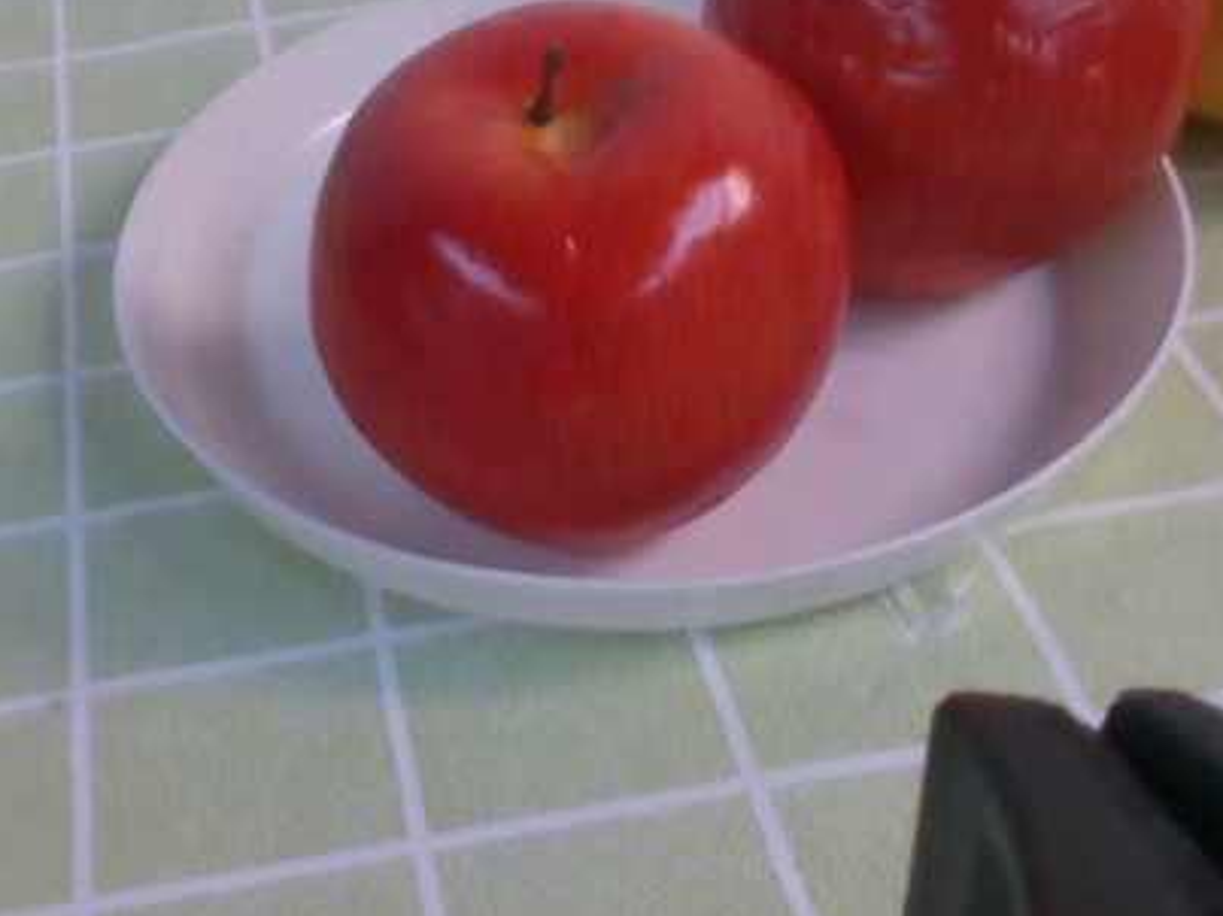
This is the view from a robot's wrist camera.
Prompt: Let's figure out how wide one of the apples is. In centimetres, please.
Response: 7.8

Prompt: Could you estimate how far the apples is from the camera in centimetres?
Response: 24.4

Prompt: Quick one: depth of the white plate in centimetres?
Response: 35.7

